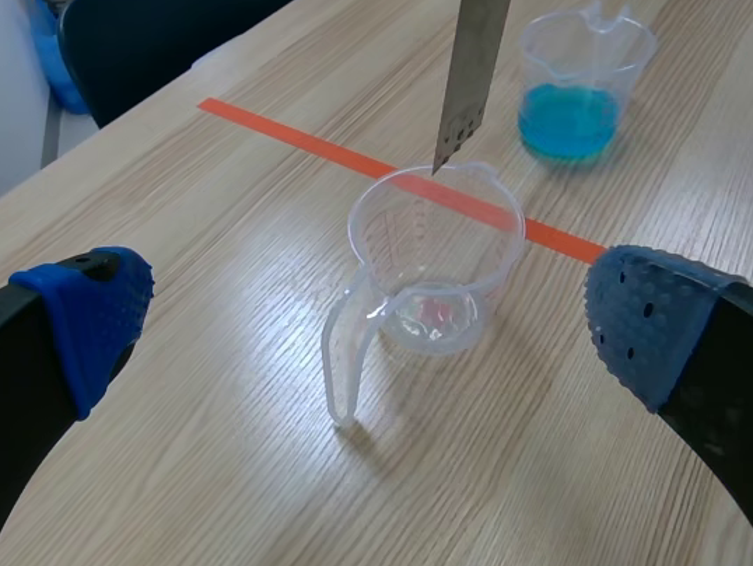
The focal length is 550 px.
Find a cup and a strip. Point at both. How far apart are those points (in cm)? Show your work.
Cup: at (584, 60), depth ≈ 45.3 cm
Strip: at (479, 209), depth ≈ 33.8 cm
Offset across the image ≈ 17.8 cm
Depth offset = 45.3 - 33.8 = 11.5 cm
Straight-line distance = √(offset across the image² + depth offset²) = √(17.8² + 11.5²) = 21.2 cm
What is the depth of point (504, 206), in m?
0.305
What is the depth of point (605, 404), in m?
0.305
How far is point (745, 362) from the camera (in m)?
0.074
